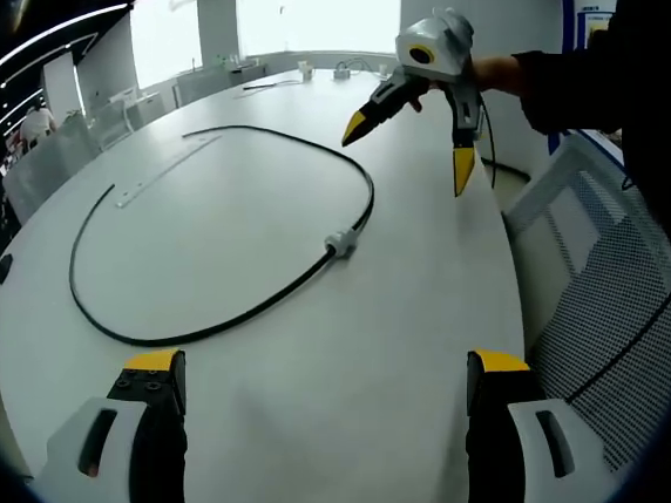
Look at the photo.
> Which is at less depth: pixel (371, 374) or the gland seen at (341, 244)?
pixel (371, 374)
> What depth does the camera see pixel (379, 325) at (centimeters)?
approx. 19.3 centimeters
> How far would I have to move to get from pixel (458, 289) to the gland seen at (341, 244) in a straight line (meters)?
approx. 0.121 meters
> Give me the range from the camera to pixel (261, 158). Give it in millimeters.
approx. 398 millimeters
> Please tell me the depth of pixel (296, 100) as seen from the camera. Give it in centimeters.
approx. 74.3 centimeters
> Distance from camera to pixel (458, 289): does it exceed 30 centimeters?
no
